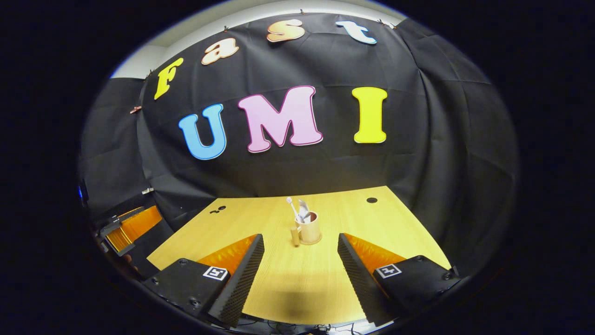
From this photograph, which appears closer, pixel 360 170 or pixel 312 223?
pixel 312 223

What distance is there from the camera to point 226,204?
84.4 centimetres

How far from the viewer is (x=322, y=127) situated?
63.9cm

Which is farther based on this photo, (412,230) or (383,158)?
(383,158)

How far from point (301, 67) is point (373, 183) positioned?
2.490 feet

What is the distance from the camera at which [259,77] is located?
0.537 meters

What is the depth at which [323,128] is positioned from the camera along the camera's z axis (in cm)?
64.2

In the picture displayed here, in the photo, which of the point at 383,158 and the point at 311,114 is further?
the point at 383,158

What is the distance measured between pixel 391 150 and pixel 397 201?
288 millimetres

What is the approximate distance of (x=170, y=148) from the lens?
2.130ft

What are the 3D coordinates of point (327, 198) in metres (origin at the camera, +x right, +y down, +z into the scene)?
(0.157, 0.156, 0.755)

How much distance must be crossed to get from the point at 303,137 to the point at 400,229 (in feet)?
1.941

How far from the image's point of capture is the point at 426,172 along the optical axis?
56.9 centimetres

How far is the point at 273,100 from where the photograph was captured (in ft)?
1.922

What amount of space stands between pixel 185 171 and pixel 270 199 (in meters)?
0.574

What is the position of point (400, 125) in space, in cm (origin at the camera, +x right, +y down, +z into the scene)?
(50.1, -25.5, 57.3)

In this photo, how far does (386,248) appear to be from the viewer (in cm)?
34.9
